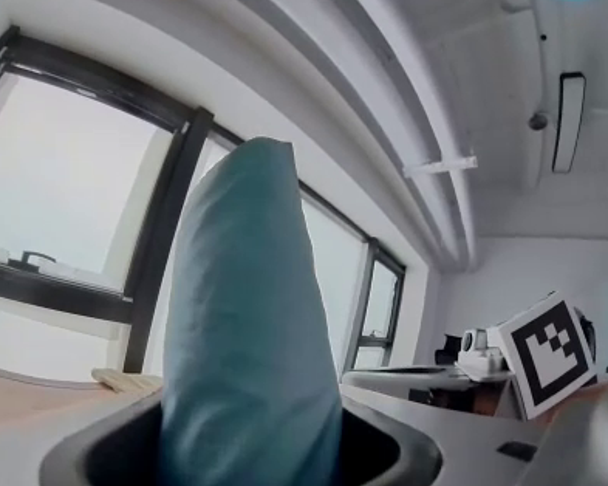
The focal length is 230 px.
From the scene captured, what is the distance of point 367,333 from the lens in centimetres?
221.4

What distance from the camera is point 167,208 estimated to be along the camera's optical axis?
0.784m

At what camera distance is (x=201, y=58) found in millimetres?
662

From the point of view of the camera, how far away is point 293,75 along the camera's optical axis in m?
0.987

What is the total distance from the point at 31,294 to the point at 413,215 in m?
2.533

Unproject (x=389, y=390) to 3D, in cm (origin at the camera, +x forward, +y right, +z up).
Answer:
(16.0, 7.0, -10.9)

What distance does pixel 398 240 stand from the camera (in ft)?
6.804

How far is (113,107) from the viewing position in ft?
2.178

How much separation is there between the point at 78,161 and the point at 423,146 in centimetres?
167.0

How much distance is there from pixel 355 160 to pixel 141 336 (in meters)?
1.377

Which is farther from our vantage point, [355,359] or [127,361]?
[355,359]

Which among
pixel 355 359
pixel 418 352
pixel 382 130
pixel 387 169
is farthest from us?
pixel 418 352

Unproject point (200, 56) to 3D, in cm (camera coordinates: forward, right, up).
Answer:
(65.6, -31.3, 66.3)

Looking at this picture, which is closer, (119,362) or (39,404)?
(39,404)

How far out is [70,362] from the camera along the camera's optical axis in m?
0.501

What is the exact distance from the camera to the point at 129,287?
2.214 ft

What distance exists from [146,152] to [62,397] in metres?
0.913
